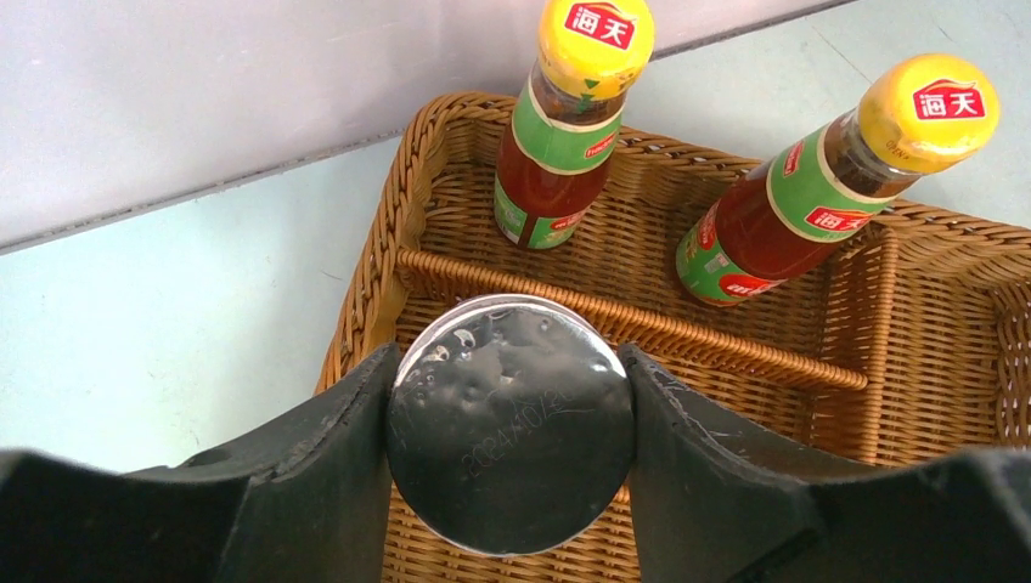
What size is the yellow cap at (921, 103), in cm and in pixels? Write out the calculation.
Physical size ≈ 3.2 cm
Opposite edges: (894, 67), (962, 158)
Apparent size = √((962 - 894)² + (158 - 67)²) = 114 px
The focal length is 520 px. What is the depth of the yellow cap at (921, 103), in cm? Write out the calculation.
Distance from the camera = focal length · physical size / apparent size = 520 · 3.2 / 114 = 14.6 cm
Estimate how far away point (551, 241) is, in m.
0.292
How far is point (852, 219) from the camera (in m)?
0.186
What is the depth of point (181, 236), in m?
0.328
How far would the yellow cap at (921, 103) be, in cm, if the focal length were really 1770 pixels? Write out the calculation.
Distance from the camera = focal length · physical size / apparent size = 1770 · 3.2 / 114 = 49.7 cm
